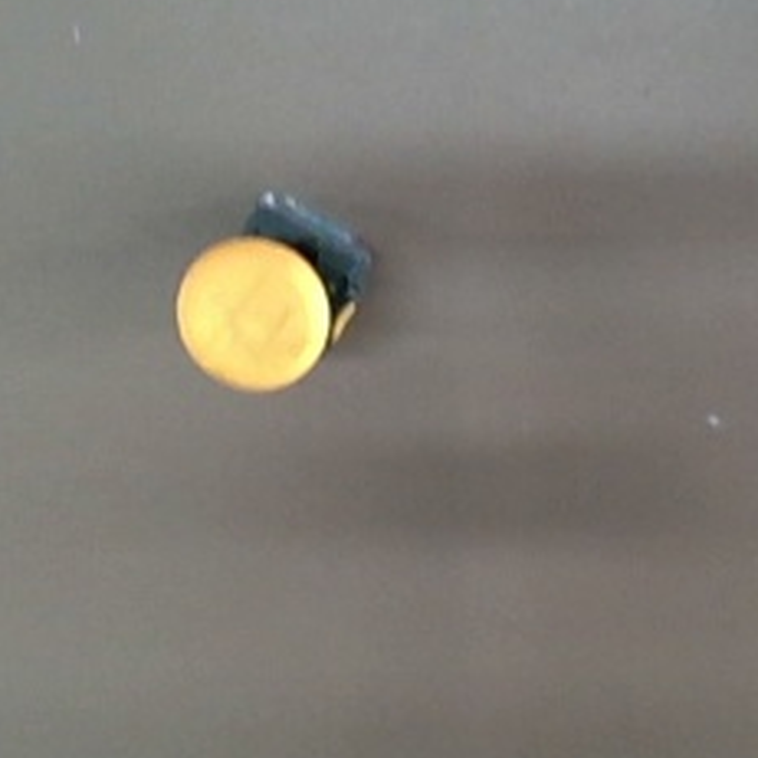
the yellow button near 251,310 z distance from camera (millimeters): 319
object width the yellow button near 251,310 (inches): 1.5
